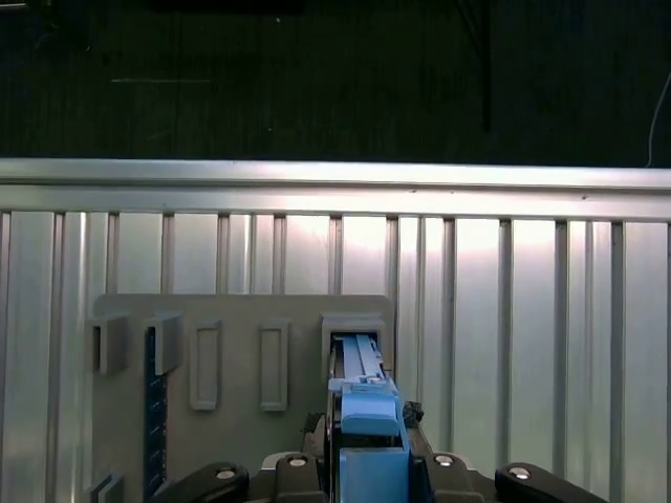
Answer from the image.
The photo places the surface at (106, 243) at a depth of 29.1cm.
In the real scene, the surface at (478, 222) and the disk at (361, 367) are separated by 15.4cm, point to point.
Measured from the camera, the surface at (628, 420) is 28.8cm away.
In terms of distance to the camera, between the disk at (361, 367) and the surface at (360, 38) the larger belongs to the surface at (360, 38).
